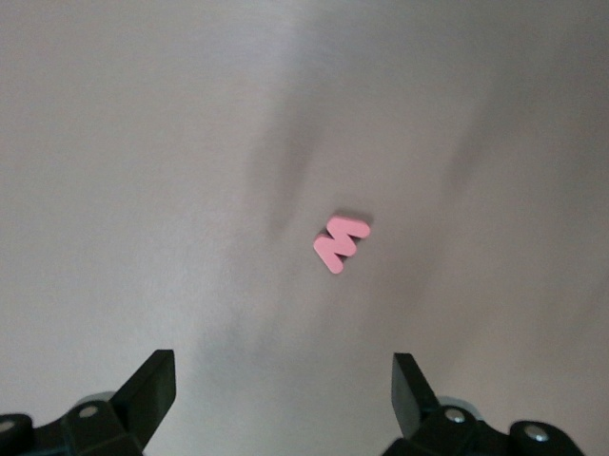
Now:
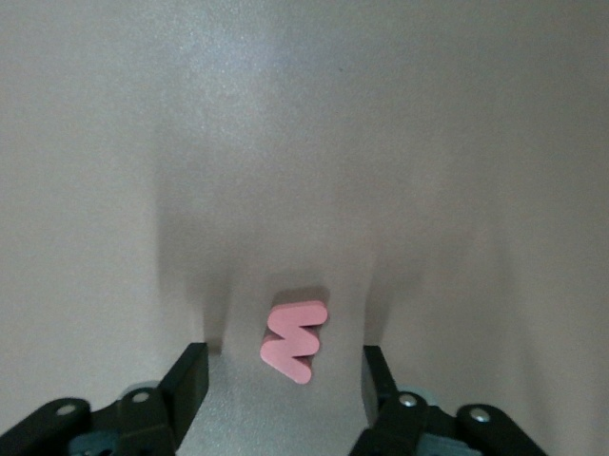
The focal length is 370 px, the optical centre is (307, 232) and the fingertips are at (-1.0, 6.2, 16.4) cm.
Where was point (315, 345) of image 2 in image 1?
[353, 250]
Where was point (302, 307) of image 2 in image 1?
[353, 222]
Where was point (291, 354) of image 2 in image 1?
[334, 251]
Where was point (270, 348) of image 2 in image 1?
[322, 242]
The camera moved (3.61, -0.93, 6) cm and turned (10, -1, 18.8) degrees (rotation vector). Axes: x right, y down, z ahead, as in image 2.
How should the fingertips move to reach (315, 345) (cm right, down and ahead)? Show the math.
Match in image 1: (353, 250)
Lens distortion: small
Corrected for the turn = (353, 250) rotated by (-10, 1, -18.8) degrees = (375, 297)
Shift in x = 375 - 315 = 60 px
Pixels from centre = 375 - 307 = 68 px
Depth = (focal length * move right - pixels from centre * move ahead) / shift = (370 * 3.61 - 68 * 6) / 60 = (1335.7 - 408) / 60 = 927.7 / 60 = 15.5 cm
Right of the camera = (x - centre x) * depth / focal length = (315 - 307) * 15.5 / 370 = 0.3 cm
Down from the camera = (y - centre y) * depth / focal length = (345 - 232) * 15.5 / 370 = 4.7 cm
From the fingertips = (right, down, depth) - fingertips = (0.3, 4.7, 15.5) - (-1.0, 6.2, 16.4) = (1.3, -1.5, -0.9) cm
If I closed now, would that point be between the fingertips? maybe
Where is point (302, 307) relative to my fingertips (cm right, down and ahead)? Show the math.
Match in image 1: (353, 222)
Lens distortion: small
Corrected for the turn = (353, 222) rotated by (-10, 1, -18.8) degrees = (365, 270)
Shift in x = 365 - 302 = 63 px
Pixels from centre = 365 - 307 = 58 px
Depth = (focal length * move right - pixels from centre * move ahead) / shift = (370 * 3.61 - 58 * 6) / 63 = (1335.7 - 348) / 63 = 987.7 / 63 = 15.7 cm
Right of the camera = (x - centre x) * depth / focal length = (302 - 307) * 15.7 / 370 = -0.2 cm
Down from the camera = (y - centre y) * depth / focal length = (307 - 232) * 15.7 / 370 = 3.2 cm
From the fingertips = (right, down, depth) - fingertips = (-0.2, 3.2, 15.7) - (-1.0, 6.2, 16.4) = (0.8, -3.0, -0.7) cm
If I closed now, would that point be between the fingertips? no
